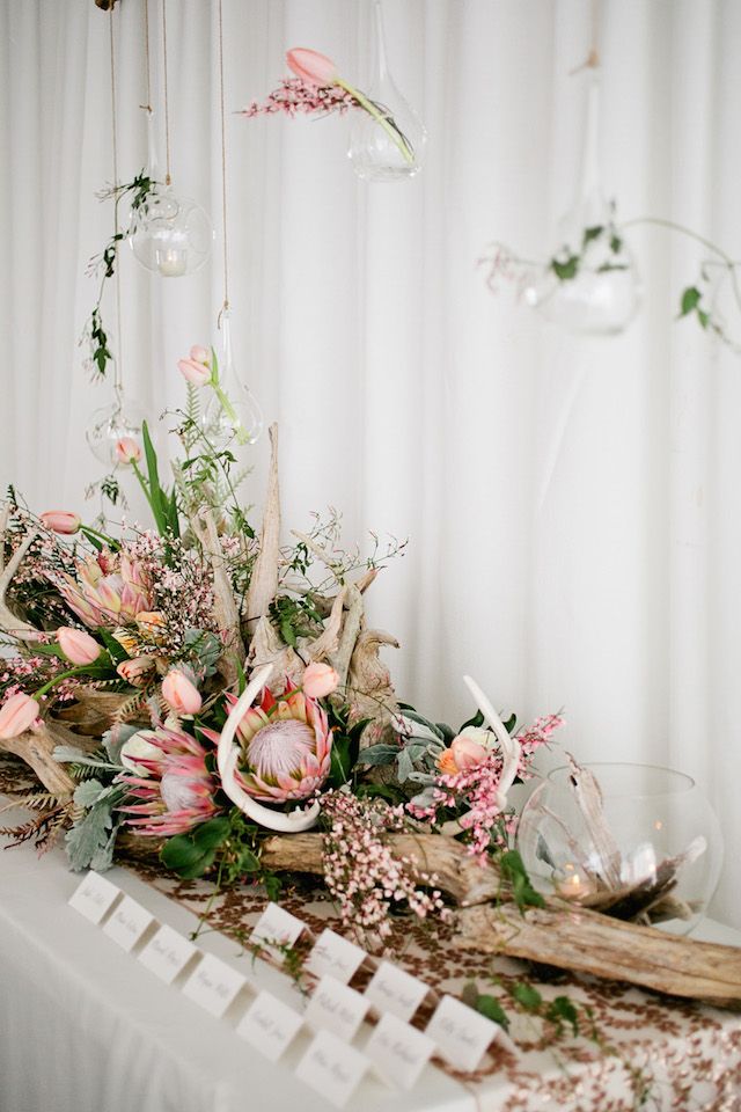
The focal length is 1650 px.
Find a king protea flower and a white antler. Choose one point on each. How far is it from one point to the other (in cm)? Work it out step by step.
King protea flower: pixel (284, 747), depth ≈ 182.9 cm
White antler: pixel (503, 739), depth ≈ 181.9 cm
Difference across the image ≈ 24.2 cm
Depth difference = 182.9 - 181.9 = 1.0 cm
Total distance = √(difference across the image² + depth difference²) = √(24.2² + 1.0²) = 24.2 cm
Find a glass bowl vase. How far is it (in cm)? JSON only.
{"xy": [624, 842], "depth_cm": 165.4}
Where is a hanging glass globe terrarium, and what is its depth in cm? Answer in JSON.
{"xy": [589, 254], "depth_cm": 133.2}
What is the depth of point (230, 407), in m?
2.26
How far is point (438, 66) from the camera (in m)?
2.23
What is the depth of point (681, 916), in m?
1.64
